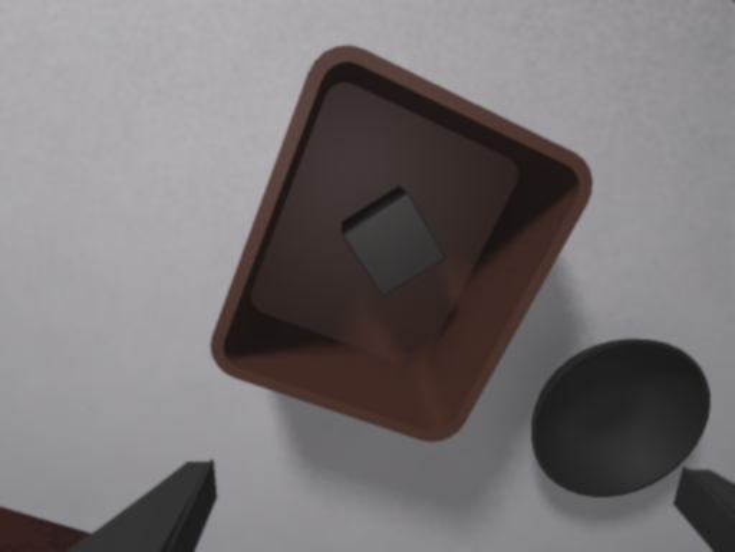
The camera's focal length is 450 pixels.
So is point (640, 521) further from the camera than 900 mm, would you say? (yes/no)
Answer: no
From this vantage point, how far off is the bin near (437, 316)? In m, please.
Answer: 0.335
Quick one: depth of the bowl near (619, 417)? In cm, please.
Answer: 37.1
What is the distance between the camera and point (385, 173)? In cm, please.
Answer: 30.1
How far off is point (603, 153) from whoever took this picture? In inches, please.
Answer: 12.2
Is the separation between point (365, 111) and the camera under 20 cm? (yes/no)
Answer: no
